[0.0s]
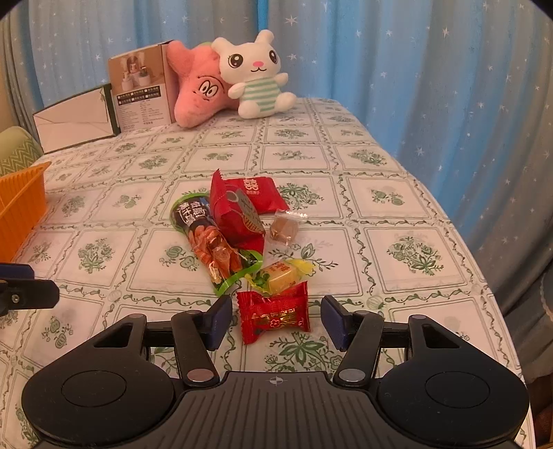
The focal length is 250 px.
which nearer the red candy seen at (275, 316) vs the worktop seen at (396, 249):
red candy
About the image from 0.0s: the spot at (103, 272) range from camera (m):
0.195
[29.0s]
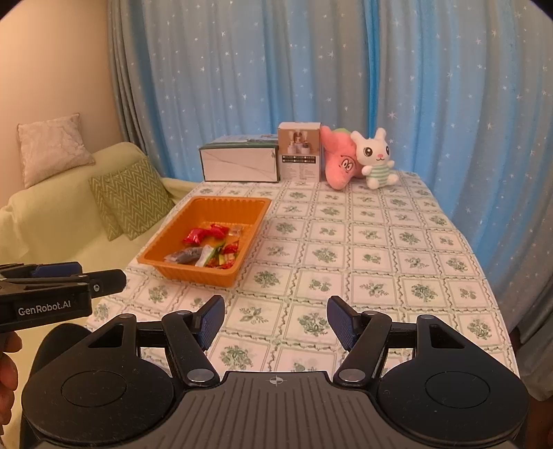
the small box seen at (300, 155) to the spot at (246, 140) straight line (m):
0.212
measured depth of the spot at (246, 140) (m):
0.869
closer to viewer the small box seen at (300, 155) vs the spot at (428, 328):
spot at (428, 328)
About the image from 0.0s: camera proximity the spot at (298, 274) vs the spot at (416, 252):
spot at (298, 274)
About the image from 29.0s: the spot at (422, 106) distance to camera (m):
0.752
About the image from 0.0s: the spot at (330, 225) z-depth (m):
0.235
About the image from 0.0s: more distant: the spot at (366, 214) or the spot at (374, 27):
spot at (374, 27)
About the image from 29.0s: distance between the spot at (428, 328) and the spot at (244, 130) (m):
1.222
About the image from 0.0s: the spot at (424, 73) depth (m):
0.504
